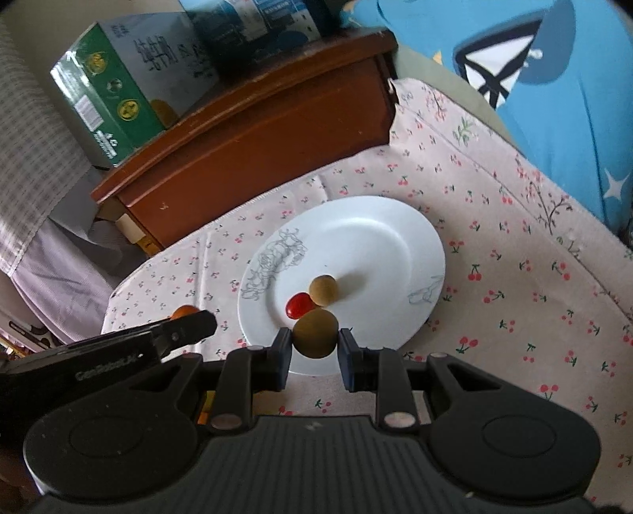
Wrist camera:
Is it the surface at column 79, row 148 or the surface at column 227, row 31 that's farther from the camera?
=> The surface at column 79, row 148
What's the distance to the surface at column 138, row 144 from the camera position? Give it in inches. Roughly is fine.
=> 13 inches
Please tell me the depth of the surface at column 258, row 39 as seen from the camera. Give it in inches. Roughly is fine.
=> 17 inches
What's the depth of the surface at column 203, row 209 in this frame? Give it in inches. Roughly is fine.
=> 17 inches
